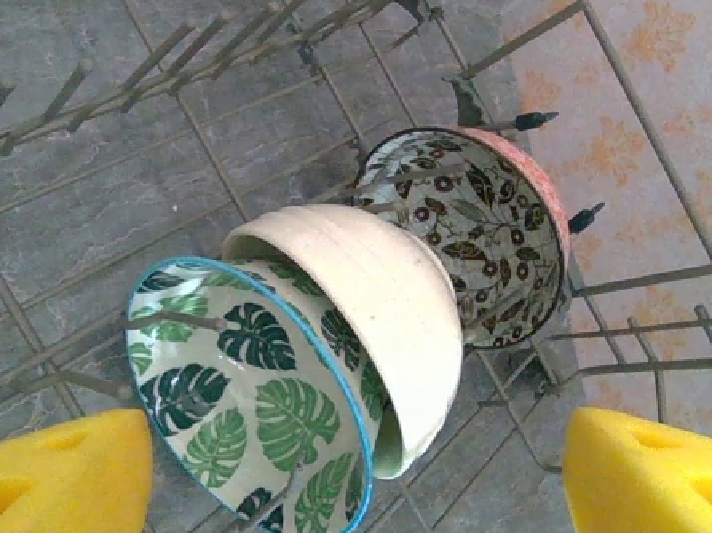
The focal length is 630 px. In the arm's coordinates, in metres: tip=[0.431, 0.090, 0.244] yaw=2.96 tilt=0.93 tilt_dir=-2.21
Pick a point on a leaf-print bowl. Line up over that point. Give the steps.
Leaf-print bowl: pixel (248, 409)
Spot straight below the gripper: (97, 434)
Offset right in the image ≈ 0.060 m
Offset up in the image ≈ 0.011 m
Image right, in the arm's axes = (cos(yaw), sin(yaw)) = (cos(2.96), sin(2.96)) = (-0.984, 0.181)
Image up, in the arm's axes = (-sin(yaw), cos(yaw)) = (-0.181, -0.984)
Move = offset right × image right + offset up × image up = 0.060 × (-0.984, 0.181) + 0.011 × (-0.181, -0.984) = (-0.061, 0.000) m
Target = tip + move = (0.431, 0.090) + (-0.061, 0.000) = (0.370, 0.090) m
Length of the move = √((-0.061)² + 0.000²) = 0.061 m
Lined up before moving (within 0.02 m)? 0.061 ≥ 0.02, so no
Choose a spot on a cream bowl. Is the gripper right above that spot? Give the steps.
Cream bowl: pixel (375, 289)
Spot straight below the gripper: (97, 434)
Offset right in the image ≈ 0.062 m
Offset up in the image ≈ 0.047 m
Image right, in the arm's axes = (cos(yaw), sin(yaw)) = (cos(2.96), sin(2.96)) = (-0.984, 0.181)
Image up, in the arm's axes = (-sin(yaw), cos(yaw)) = (-0.181, -0.984)
Move = offset right × image right + offset up × image up = 0.062 × (-0.984, 0.181) + 0.047 × (-0.181, -0.984) = (-0.070, -0.035) m
Target = tip + move = (0.431, 0.090) + (-0.070, -0.035) = (0.361, 0.055) m
Length of the move = √((-0.070)² + (-0.035)²) = 0.078 m
Lined up (within 0.02 m)? 0.078 ≥ 0.02, so no
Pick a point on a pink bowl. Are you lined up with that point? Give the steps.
Pink bowl: pixel (479, 217)
Spot straight below the gripper: (97, 434)
Offset right in the image ≈ 0.174 m
Offset up in the image ≈ 0.113 m
Image right, in the arm's axes = (cos(yaw), sin(yaw)) = (cos(2.96), sin(2.96)) = (-0.984, 0.181)
Image up, in the arm's axes = (-sin(yaw), cos(yaw)) = (-0.181, -0.984)
Move = offset right × image right + offset up × image up = 0.174 × (-0.984, 0.181) + 0.113 × (-0.181, -0.984) = (-0.192, -0.080) m
Target = tip + move = (0.431, 0.090) + (-0.192, -0.080) = (0.239, 0.010) m
Length of the move = √((-0.192)² + (-0.080)²) = 0.208 m
Lined up (within 0.02 m)? 0.208 ≥ 0.02, so no
